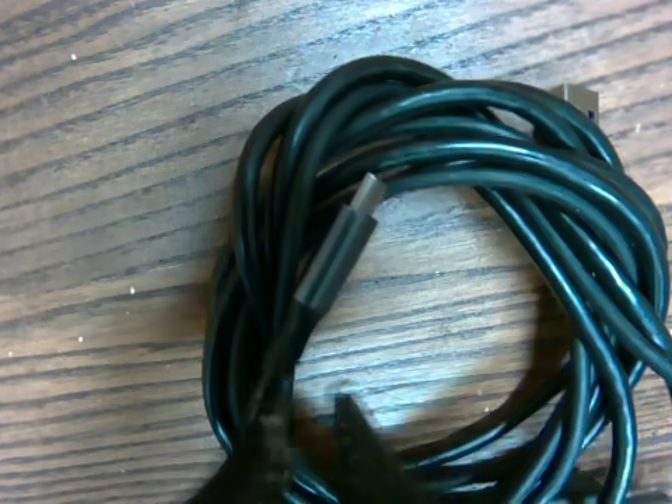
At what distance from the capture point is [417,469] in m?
0.125

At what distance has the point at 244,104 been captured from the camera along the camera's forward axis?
0.111 meters

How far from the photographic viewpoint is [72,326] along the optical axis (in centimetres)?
11.6

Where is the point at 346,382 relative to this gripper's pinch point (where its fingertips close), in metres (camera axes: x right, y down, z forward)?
(0.008, 0.001, 0.028)

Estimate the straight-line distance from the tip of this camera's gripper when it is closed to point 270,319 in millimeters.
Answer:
21

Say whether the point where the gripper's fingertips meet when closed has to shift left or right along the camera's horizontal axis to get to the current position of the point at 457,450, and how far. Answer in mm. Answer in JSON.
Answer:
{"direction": "right", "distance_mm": 38}

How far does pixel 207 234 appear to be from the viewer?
0.115 m

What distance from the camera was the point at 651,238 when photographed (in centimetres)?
9.7

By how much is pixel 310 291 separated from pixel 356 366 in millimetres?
43

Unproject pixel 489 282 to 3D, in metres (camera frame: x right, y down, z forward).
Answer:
(0.040, 0.008, 0.121)

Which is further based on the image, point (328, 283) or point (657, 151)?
point (657, 151)

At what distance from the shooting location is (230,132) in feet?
0.366

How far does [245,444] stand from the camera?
0.223 ft

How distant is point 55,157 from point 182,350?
5.8 centimetres

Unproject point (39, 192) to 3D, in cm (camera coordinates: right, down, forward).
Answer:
(-7.5, -1.5, 11.1)

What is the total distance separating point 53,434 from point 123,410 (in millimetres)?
21

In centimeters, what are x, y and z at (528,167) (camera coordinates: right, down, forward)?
(3.9, -1.7, 9.4)

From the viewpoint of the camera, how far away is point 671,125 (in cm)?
11.8

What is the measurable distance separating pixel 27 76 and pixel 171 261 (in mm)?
56

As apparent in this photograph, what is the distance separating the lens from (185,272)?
116 millimetres

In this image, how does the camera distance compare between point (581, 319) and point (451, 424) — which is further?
point (451, 424)

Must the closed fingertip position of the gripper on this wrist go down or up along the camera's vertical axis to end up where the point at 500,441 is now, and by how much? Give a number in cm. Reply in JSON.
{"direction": "down", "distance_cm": 1.9}

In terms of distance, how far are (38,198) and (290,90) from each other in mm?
69

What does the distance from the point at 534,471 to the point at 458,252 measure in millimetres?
59
